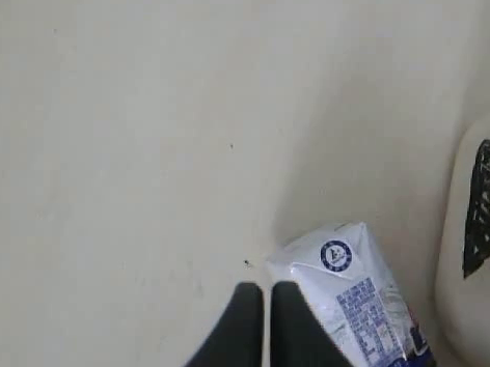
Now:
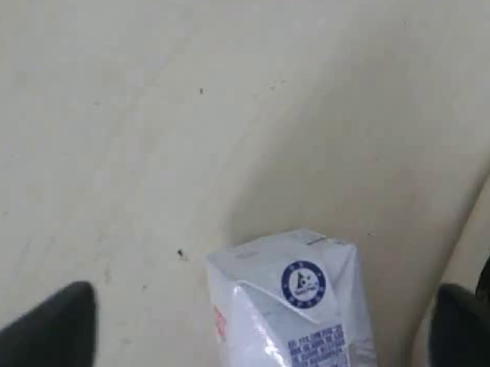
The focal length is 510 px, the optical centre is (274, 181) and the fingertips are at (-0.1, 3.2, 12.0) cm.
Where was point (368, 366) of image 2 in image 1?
[397, 303]
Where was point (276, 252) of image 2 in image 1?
[313, 240]
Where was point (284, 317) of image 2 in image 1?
[329, 280]
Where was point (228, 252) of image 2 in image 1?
[280, 251]
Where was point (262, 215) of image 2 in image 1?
[297, 220]
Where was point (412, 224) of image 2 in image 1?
[409, 199]
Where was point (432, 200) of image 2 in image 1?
[419, 179]
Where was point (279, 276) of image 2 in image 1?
[318, 254]
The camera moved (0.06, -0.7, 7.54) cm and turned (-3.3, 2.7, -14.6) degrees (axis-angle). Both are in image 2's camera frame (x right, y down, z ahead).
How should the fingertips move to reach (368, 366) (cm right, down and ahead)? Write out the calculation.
Match in image 1: (397, 303)
Lens distortion: small
With the camera's turn undone = (397, 303) rotated by (3.3, -2.7, 14.6) degrees = (340, 295)
Parallax in y = 295 - 366 = -71 px
Pixels from centre = 295 - 181 = 114 px
Depth = (focal length * move down - pixels from centre * move ahead) / parallax = (510 * (-0.7) - 114 * 7.54) / (-71) = (-357 - 859.56) / (-71) = -1216.56 / (-71) = 17.1 cm
Right of the camera = (x - centre x) * depth / focal length = (368 - 274) * 17.1 / 510 = 3.2 cm
Down from the camera = (y - centre y) * depth / focal length = (366 - 181) * 17.1 / 510 = 6.2 cm
Offset = (right, down, depth) - fingertips = (3.2, 6.2, 17.1) - (-0.1, 3.2, 12.0) = (3.3, 3.0, 5.1) cm
Between the fingers? no
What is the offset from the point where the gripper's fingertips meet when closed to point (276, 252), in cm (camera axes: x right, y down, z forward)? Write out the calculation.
Match in image 1: (313, 240)
Lens distortion: small
With the camera's turn undone = (313, 240) rotated by (3.3, -2.7, 14.6) degrees = (277, 215)
Parallax in y = 215 - 252 = -37 px
Pixels from centre = 215 - 181 = 34 px
Depth = (focal length * move down - pixels from centre * move ahead) / parallax = (510 * (-0.7) - 34 * 7.54) / (-37) = (-357 - 256.36) / (-37) = -613.36 / (-37) = 16.6 cm
Right of the camera = (x - centre x) * depth / focal length = (276 - 274) * 16.6 / 510 = 0.1 cm
Down from the camera = (y - centre y) * depth / focal length = (252 - 181) * 16.6 / 510 = 2.3 cm
Offset = (right, down, depth) - fingertips = (0.1, 2.3, 16.6) - (-0.1, 3.2, 12.0) = (0.2, -0.9, 4.6) cm
Between the fingers? no
